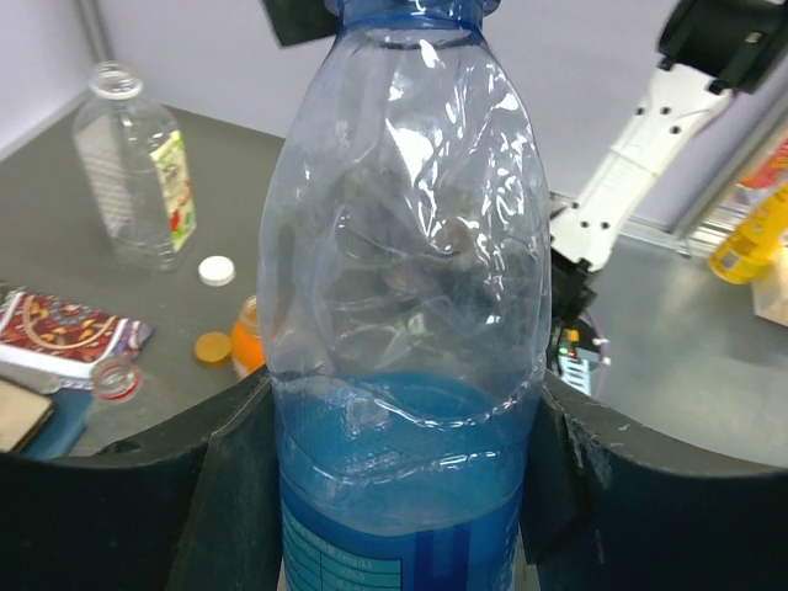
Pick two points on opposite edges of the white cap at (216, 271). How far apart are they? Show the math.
Physical size ≈ 4.2 cm
Endpoints: (198, 271), (234, 271)
Size in the image = 234 - 198 = 36 px
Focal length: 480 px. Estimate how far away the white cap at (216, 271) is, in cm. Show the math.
Distance = focal length · physical size / size in the image = 480 · 4.2 / 36 = 56.0 cm
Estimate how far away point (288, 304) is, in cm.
9.2
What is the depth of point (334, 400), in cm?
8.8
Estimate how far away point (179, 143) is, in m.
0.509
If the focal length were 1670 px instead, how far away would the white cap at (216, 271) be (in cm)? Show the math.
Distance = focal length · physical size / size in the image = 1670 · 4.2 / 36 = 194.8 cm
